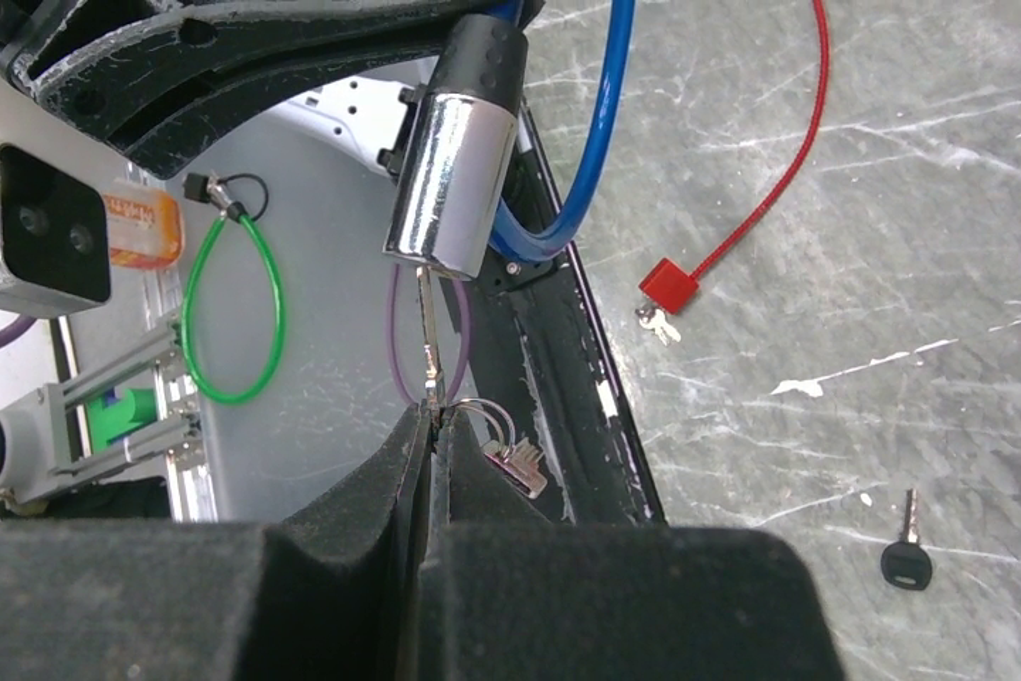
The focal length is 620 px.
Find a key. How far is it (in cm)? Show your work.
Position in the image: (908, 568)
Edges: (906, 495), (906, 589)
Apparent span = 589 - 495 = 94 px
Real span ≈ 6.0 cm
Distance = focal length × real span / apparent span = 620 × 6.0 / 94 = 39.6 cm
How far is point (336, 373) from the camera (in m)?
0.651
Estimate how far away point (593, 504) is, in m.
0.504
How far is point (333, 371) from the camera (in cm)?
65.3
